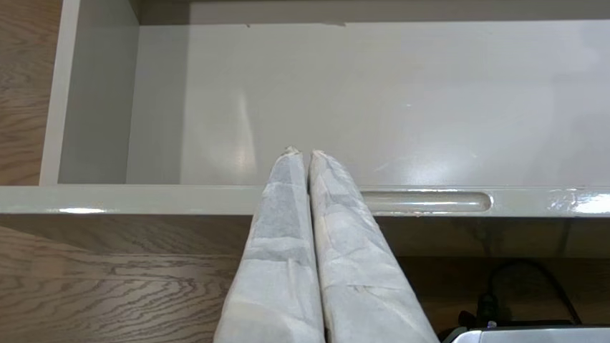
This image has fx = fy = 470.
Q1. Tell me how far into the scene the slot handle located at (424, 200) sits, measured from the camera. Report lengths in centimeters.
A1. about 30.5 centimetres

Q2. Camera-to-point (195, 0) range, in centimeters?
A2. about 57.9 centimetres

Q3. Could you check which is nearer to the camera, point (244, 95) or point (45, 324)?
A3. point (244, 95)

